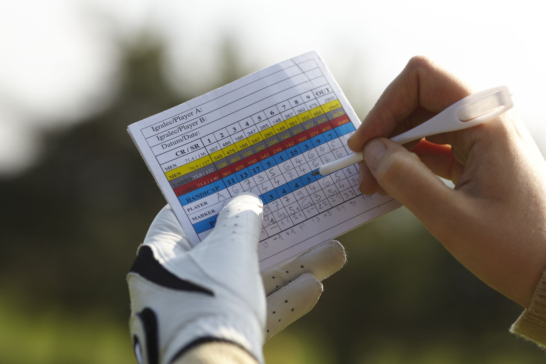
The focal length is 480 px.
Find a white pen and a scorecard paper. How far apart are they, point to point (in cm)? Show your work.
White pen: pixel (443, 122), depth ≈ 24.9 cm
Scorecard paper: pixel (263, 156), depth ≈ 28.5 cm
Offset in the image plane ≈ 9.6 cm
Depth offset = 28.5 - 24.9 = 3.6 cm
Distance = sqrt(offset in the image plane^2 + depth offset^2) = sqrt(9.6^2 + 3.6^2) = 10.3 cm
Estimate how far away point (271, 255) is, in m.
0.27
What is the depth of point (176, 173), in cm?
27.5
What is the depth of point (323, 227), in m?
0.28
